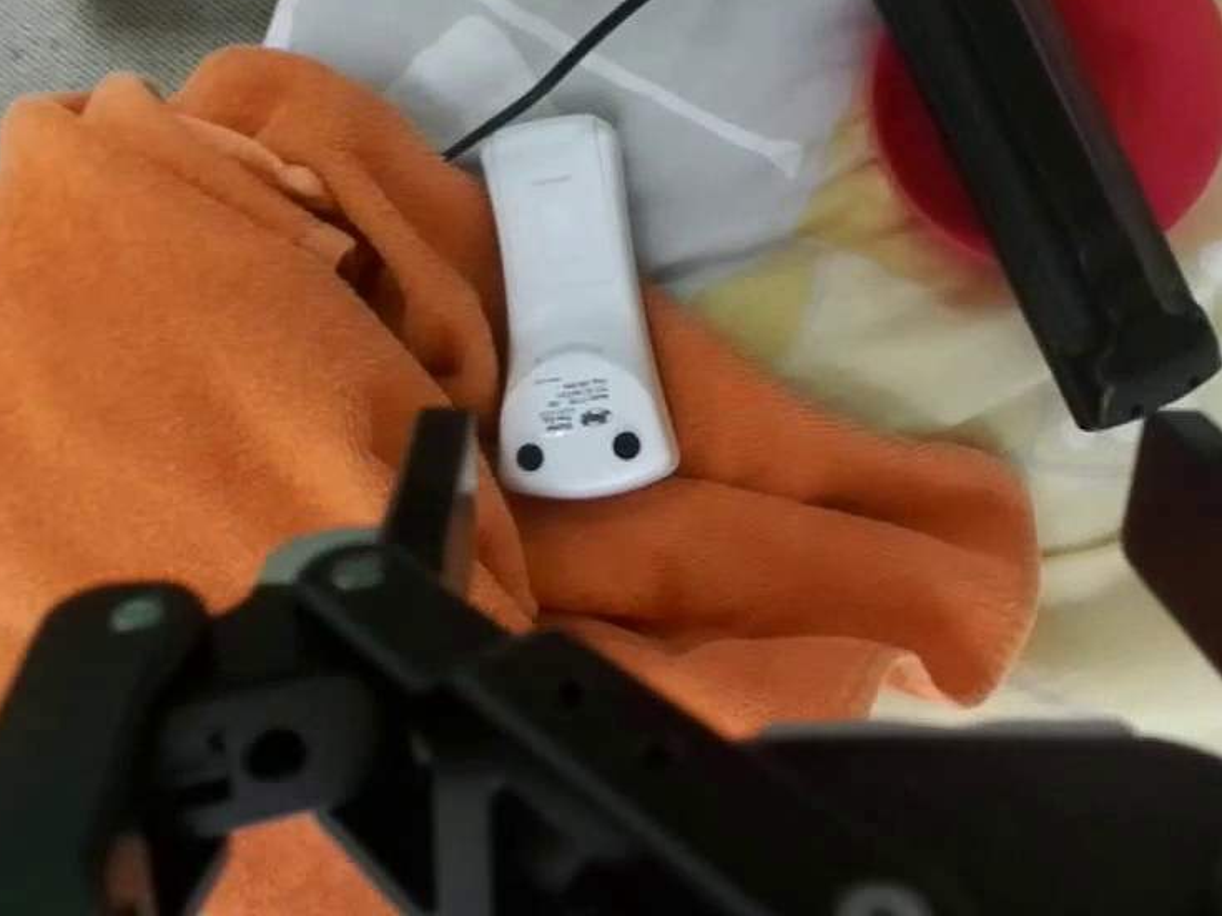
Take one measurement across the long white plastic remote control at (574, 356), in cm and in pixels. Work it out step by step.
Physical size: about 13.0 cm
Opposite edges: (542, 121), (593, 496)
Size in the image = sqrt((593 - 542)^2 + (496 - 121)^2) = 378 px
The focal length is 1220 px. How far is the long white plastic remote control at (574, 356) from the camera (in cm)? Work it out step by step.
Depth = focal length * physical size / size in the image = 1220 * 13.0 / 378 = 42.0 cm
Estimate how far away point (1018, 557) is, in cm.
41.3
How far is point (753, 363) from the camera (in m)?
0.416
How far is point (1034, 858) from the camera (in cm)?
8.3
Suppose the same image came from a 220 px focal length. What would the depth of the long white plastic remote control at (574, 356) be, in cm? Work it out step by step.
Depth = focal length * physical size / size in the image = 220 * 13.0 / 378 = 7.6 cm
